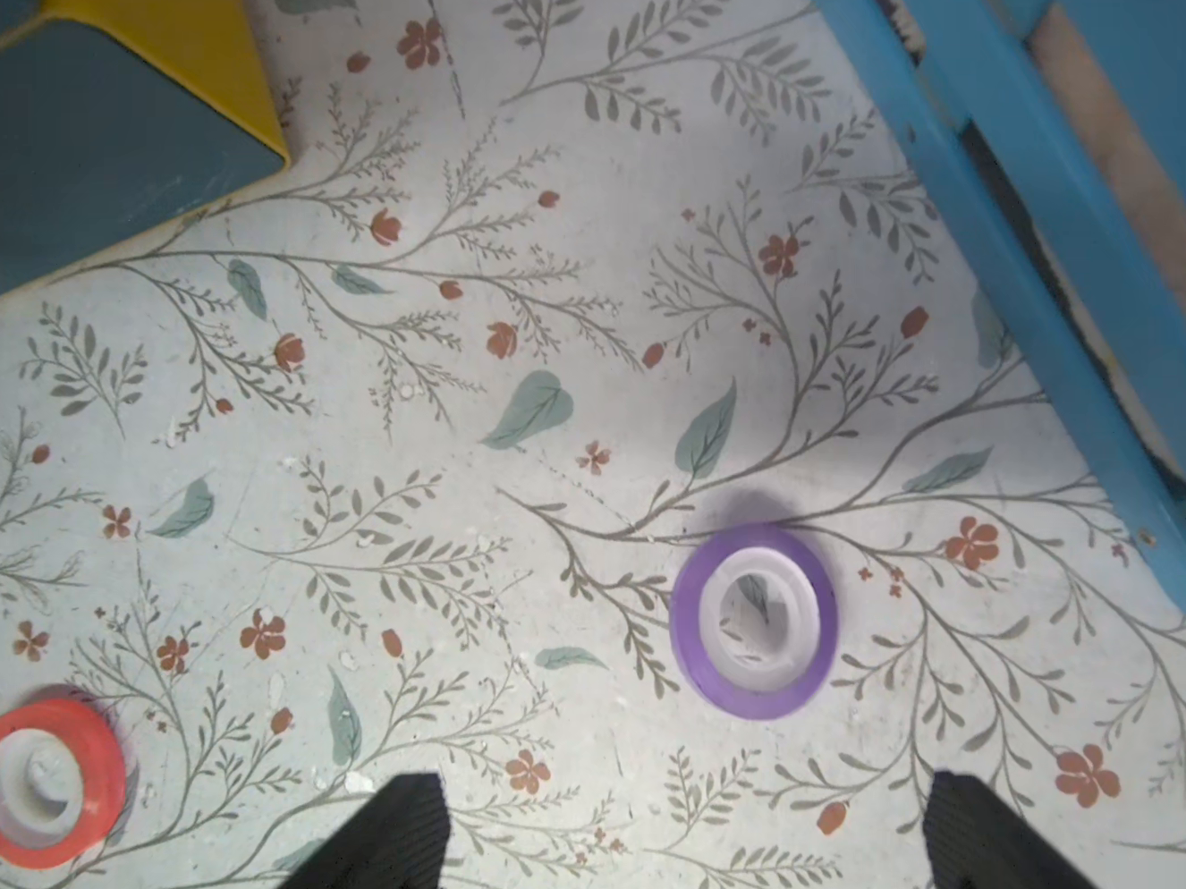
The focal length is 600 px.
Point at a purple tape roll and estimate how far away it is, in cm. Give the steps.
Location: (758, 554)
Endpoints: (671, 639), (836, 606)
Span in pixels = √((836 − 671)² + (639 − 606)²) = 168 px
True span ≈ 5.4 cm
Distance from the camera = focal length × true span ÷ span in pixels = 600 × 5.4 ÷ 168 = 19.3 cm
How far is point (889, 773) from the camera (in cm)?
19.5
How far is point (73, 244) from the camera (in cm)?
21.0
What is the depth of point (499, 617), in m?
0.207
